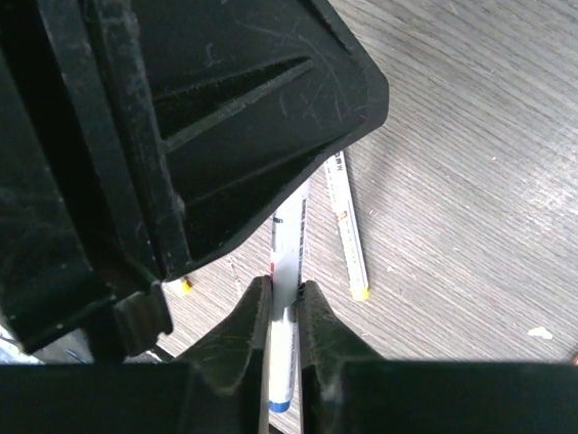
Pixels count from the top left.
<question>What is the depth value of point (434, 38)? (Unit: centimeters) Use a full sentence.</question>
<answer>The distance between the lens and point (434, 38) is 18.7 cm.</answer>
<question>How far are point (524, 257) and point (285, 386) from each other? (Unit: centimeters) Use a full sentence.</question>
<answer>As the crow flies, point (524, 257) to point (285, 386) is 13.8 cm.</answer>
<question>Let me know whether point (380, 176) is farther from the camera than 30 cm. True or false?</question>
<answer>False</answer>
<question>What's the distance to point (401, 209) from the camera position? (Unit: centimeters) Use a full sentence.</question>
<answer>Point (401, 209) is at a depth of 22.3 cm.</answer>
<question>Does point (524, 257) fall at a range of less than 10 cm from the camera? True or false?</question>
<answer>False</answer>
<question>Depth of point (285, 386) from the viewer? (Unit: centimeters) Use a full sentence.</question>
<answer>The photo places point (285, 386) at a depth of 14.4 cm.</answer>
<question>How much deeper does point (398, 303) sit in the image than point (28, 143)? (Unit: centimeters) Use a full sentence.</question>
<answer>In this image, point (398, 303) is behind point (28, 143) by roughly 20.5 cm.</answer>
